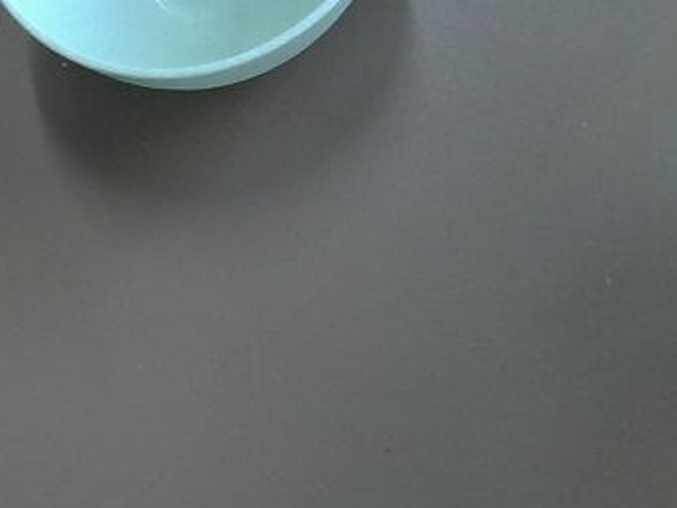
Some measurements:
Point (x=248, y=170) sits 32.1 cm from the camera.
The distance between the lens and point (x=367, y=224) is 31.4 cm.
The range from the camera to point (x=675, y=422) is 29.7 cm.
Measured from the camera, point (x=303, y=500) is 30.1 cm away.
